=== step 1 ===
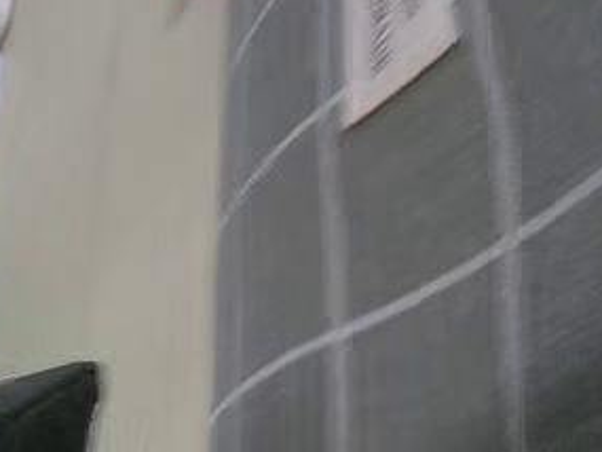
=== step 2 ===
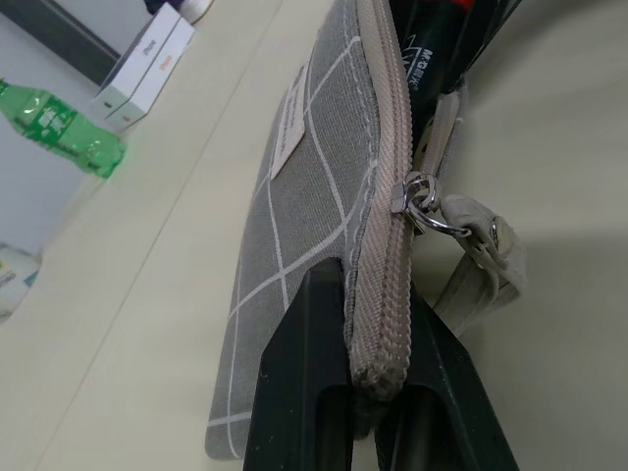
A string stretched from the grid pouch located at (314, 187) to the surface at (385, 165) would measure 4.4 centimetres.
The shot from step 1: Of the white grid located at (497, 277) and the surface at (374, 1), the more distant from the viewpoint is the surface at (374, 1).
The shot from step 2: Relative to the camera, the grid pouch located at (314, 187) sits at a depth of 11.9 centimetres.
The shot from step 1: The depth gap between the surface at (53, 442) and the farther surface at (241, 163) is 11.4 centimetres.
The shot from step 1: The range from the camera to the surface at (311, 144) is 16.7 centimetres.
